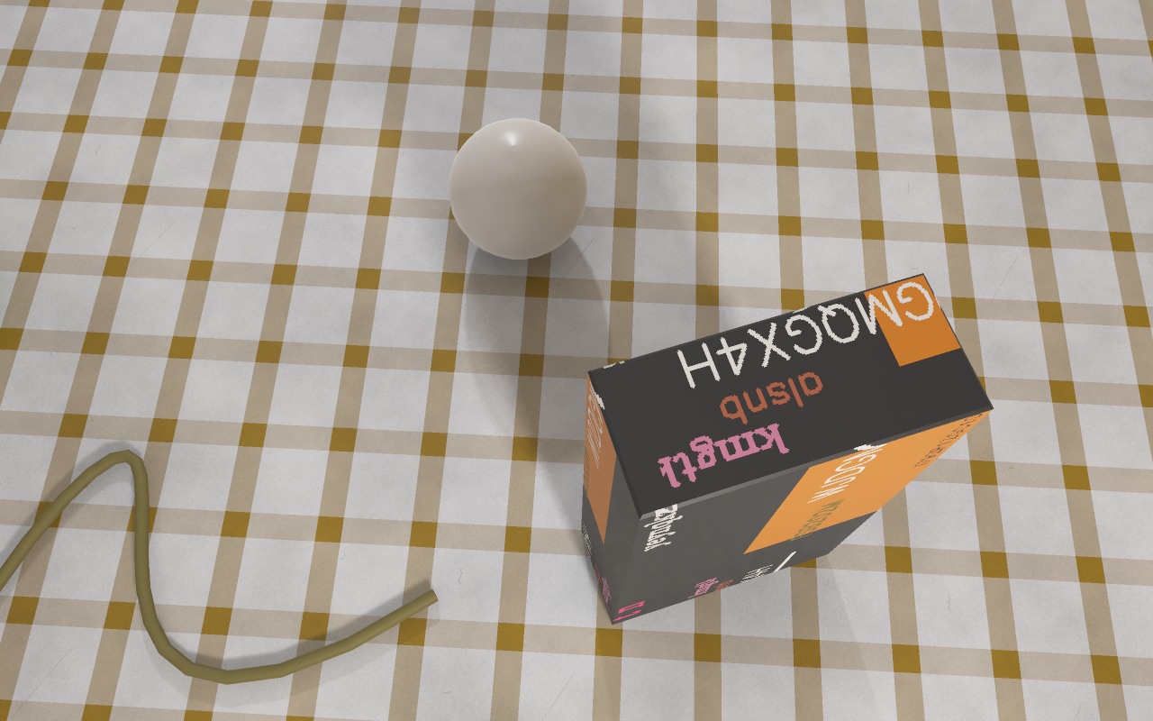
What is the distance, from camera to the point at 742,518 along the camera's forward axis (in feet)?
0.814

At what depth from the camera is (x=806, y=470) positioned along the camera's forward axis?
0.220 m

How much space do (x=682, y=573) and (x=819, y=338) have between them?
102mm

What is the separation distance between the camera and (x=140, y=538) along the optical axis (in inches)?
14.34

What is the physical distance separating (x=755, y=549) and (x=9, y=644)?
271 millimetres

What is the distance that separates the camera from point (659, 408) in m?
0.221

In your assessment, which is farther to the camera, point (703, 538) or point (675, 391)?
point (703, 538)

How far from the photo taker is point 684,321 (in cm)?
40.6

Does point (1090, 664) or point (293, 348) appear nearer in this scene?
point (1090, 664)

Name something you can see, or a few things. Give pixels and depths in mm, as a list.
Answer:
- ball [517,188]: 370 mm

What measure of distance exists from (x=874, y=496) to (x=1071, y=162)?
0.807 ft

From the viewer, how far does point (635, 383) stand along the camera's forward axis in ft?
0.735

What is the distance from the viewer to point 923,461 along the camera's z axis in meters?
0.256

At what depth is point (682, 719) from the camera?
344 millimetres

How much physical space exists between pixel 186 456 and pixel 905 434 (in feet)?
0.920

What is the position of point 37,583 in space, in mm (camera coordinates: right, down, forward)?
(-201, 83, 362)

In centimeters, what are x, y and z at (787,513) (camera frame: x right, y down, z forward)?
(5.7, 4.1, 26.1)

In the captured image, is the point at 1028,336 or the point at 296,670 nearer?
the point at 296,670
